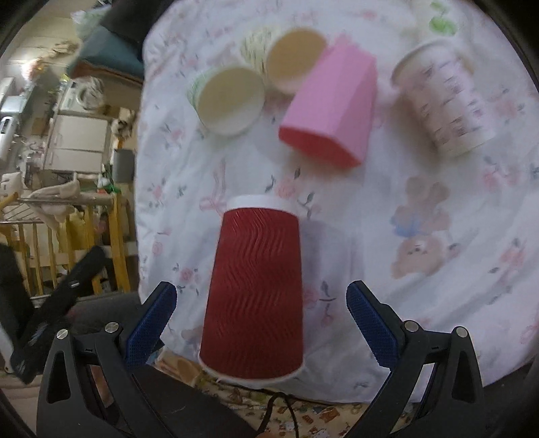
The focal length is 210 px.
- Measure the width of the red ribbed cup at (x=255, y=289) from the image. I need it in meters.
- Approx. 0.066 meters
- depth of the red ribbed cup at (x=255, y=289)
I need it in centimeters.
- Approx. 12.4 centimeters
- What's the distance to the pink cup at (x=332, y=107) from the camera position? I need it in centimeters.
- Approx. 10.8 centimeters
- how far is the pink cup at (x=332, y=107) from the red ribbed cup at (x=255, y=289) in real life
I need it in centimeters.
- Approx. 12.2 centimeters
